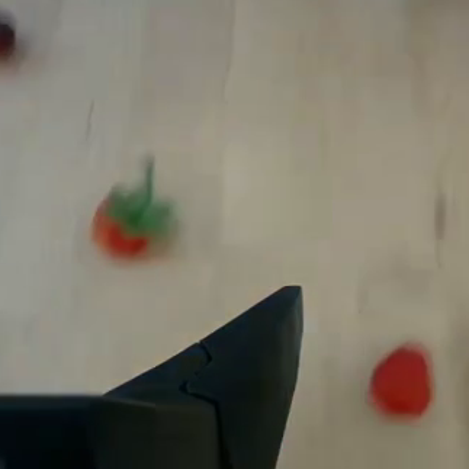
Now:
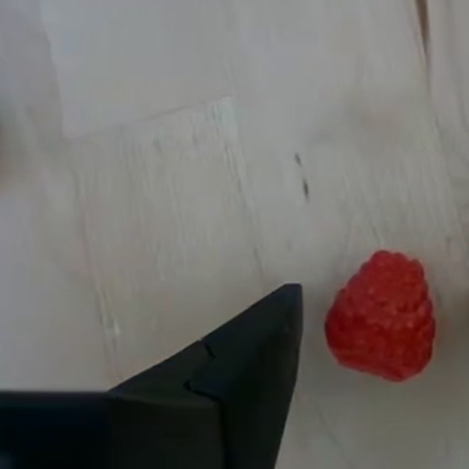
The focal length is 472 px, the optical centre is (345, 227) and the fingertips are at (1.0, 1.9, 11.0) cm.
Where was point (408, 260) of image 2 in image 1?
[421, 354]
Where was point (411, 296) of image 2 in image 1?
[422, 370]
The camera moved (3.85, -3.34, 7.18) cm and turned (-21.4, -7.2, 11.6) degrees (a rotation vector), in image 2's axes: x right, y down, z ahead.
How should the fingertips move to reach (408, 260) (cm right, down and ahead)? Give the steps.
Match in image 1: (421, 354)
Lens distortion: small
Corrected for the turn = (421, 354) rotated by (21.4, 7.2, -11.6) degrees = (488, 153)
Shift in y = 153 - 260 = -107 px
Pixels from centre = 153 - 227 = -74 px
Depth = (focal length · move down - pixels from centre · move ahead) / shift = (472 · (-3.34) - (-74) · 7.18) / (-107) = (-1576.48 - (-531.32)) / (-107) = -1045.16 / (-107) = 9.8 cm
Right of the camera = (x - centre x) · depth / focal length = (408 - 345) · 9.8 / 472 = 1.3 cm
Down from the camera = (y - centre y) · depth / focal length = (260 - 227) · 9.8 / 472 = 0.7 cm
From the fingertips = (right, down, depth) - fingertips = (1.3, 0.7, 9.8) - (1.0, 1.9, 11.0) = (0.3, -1.2, -1.2) cm
If I closed now, would that point be between the fingertips? maybe
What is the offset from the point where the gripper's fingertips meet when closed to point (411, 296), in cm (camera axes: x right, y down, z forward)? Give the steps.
Match in image 1: (422, 370)
Lens distortion: small
Corrected for the turn = (422, 370) rotated by (21.4, 7.2, -11.6) degrees = (491, 168)
Shift in y = 168 - 296 = -128 px
Pixels from centre = 168 - 227 = -59 px
Depth = (focal length · move down - pixels from centre · move ahead) / shift = (472 · (-3.34) - (-59) · 7.18) / (-128) = (-1576.48 - (-423.62)) / (-128) = -1152.86 / (-128) = 9.0 cm
Right of the camera = (x - centre x) · depth / focal length = (411 - 345) · 9.0 / 472 = 1.3 cm
Down from the camera = (y - centre y) · depth / focal length = (296 - 227) · 9.0 / 472 = 1.3 cm
From the fingertips = (right, down, depth) - fingertips = (1.3, 1.3, 9.0) - (1.0, 1.9, 11.0) = (0.3, -0.6, -2.0) cm
If I closed now, would that point be between the fingertips? maybe
